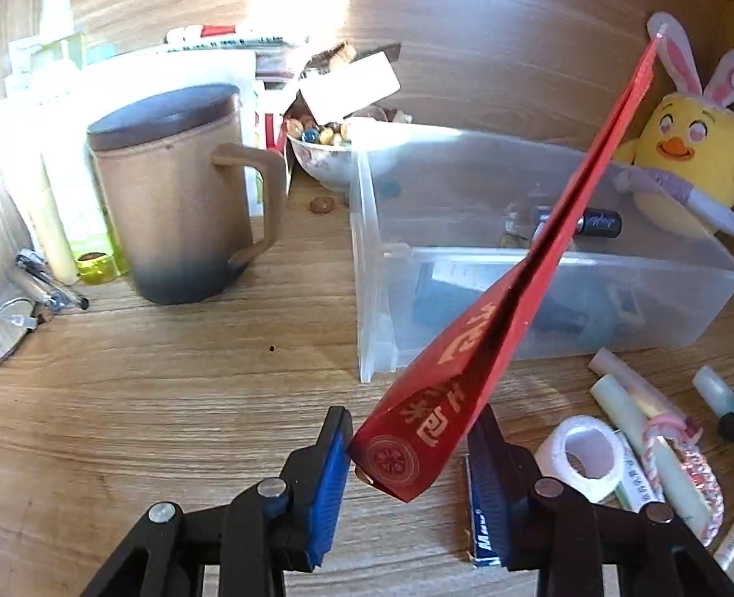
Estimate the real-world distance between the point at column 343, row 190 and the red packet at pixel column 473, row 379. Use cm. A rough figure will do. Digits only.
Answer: 25
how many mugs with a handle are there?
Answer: there is one mug with a handle.
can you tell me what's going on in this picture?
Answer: a black gripper is holding a red envelope with gold writing over a wooden surface, with a brown mug, a clear plastic bin, a yellow plush toy and assorted small items around it.
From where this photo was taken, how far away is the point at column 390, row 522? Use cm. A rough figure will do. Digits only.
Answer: 13
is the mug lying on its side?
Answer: no, the mug is standing upright.
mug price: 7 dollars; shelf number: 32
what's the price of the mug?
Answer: 7 dollars
